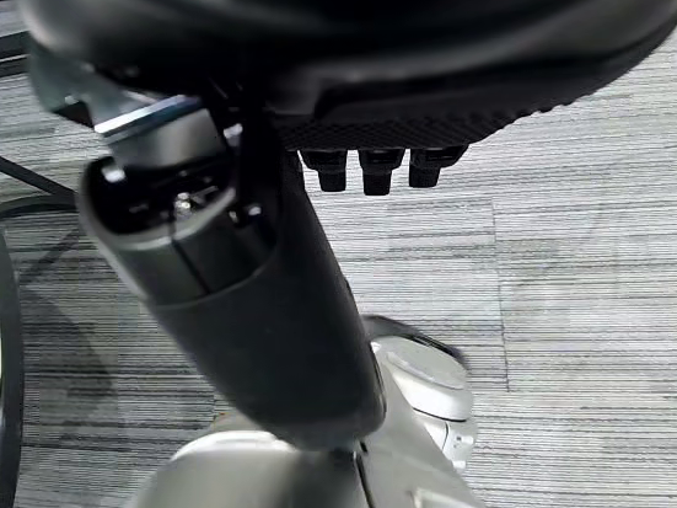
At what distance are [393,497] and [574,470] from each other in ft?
2.03

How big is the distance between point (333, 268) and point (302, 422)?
35 mm

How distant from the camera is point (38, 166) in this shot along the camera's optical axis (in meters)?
0.86

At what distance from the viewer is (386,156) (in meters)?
0.11

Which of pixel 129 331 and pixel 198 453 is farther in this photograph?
pixel 129 331

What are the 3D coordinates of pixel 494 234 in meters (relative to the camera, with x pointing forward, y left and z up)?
(0.638, -0.273, 0.035)

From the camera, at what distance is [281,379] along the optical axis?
6.9 cm

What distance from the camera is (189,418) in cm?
65.9

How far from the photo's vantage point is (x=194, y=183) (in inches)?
2.05

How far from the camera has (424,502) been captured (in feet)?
0.32

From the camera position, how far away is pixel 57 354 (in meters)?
0.74

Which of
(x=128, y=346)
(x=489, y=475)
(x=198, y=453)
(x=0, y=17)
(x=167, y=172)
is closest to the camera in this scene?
(x=167, y=172)

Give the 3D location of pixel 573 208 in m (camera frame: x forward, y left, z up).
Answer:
(0.626, -0.404, 0.079)

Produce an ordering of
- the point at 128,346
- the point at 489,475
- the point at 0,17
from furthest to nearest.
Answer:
1. the point at 0,17
2. the point at 128,346
3. the point at 489,475

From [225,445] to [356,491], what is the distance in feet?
0.12

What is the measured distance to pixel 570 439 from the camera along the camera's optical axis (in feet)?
1.79

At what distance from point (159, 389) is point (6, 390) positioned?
37.6cm

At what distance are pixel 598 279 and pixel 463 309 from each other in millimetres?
223

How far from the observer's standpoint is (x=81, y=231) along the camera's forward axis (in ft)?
2.62

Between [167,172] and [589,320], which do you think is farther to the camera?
[589,320]

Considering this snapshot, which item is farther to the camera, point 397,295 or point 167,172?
point 397,295

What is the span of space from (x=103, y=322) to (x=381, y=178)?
2.544 ft

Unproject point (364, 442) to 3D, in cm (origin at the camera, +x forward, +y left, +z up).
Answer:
(11.0, -0.8, -5.7)
